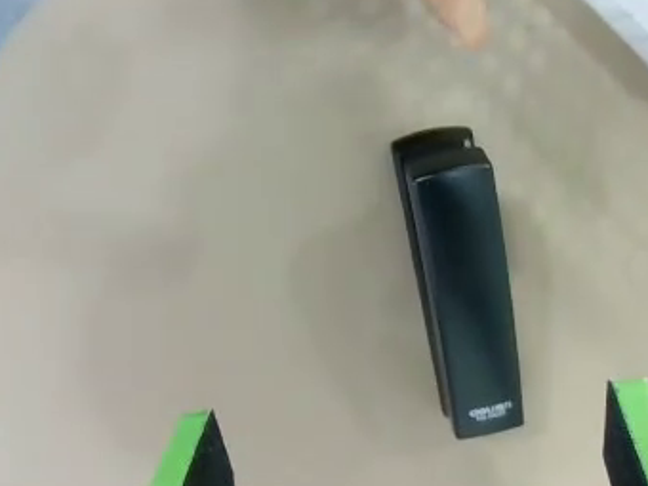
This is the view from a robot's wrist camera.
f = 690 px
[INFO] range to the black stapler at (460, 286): 23.0 centimeters.
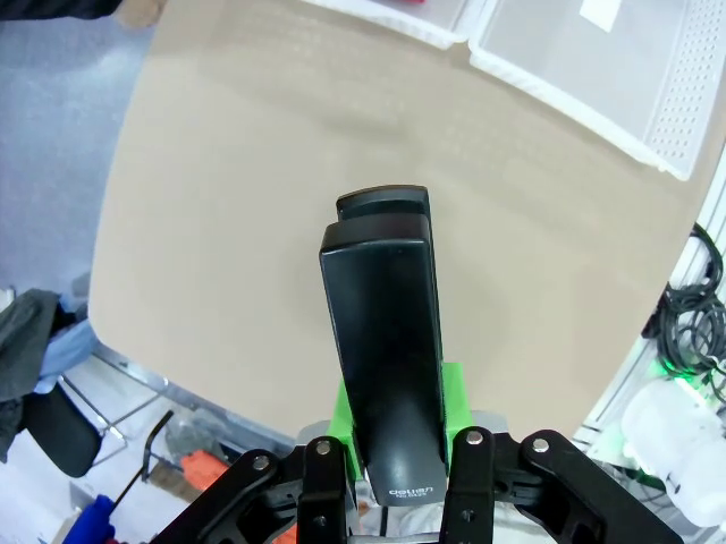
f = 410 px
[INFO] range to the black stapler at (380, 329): 10.4 centimeters.
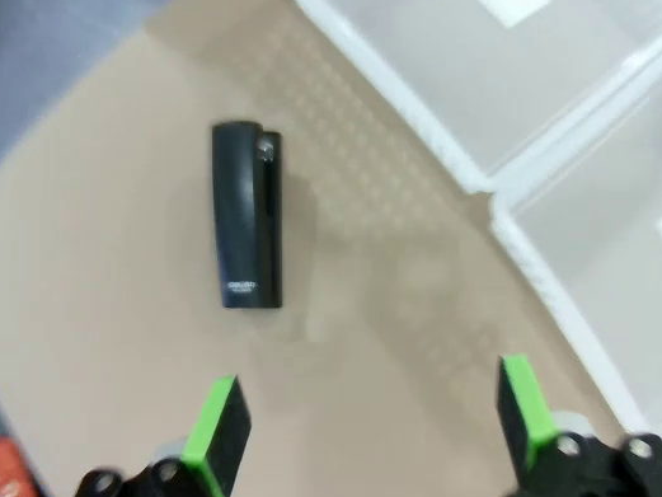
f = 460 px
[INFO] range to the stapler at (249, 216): 26.2 centimeters.
